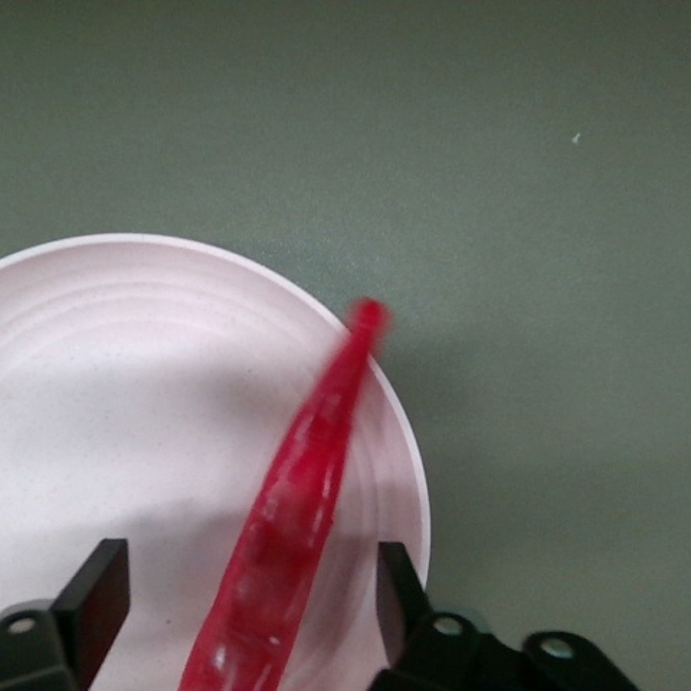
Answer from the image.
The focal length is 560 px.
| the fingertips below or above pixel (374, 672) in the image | above |
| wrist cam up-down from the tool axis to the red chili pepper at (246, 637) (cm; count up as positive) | -3 |
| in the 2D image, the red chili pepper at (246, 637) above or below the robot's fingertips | below |
